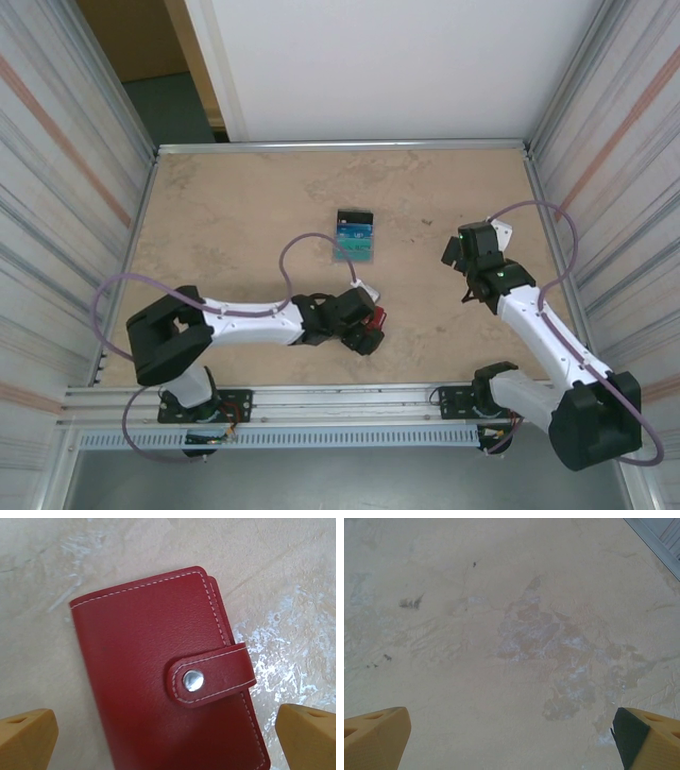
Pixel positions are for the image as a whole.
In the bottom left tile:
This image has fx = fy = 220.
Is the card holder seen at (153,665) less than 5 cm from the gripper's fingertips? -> Yes
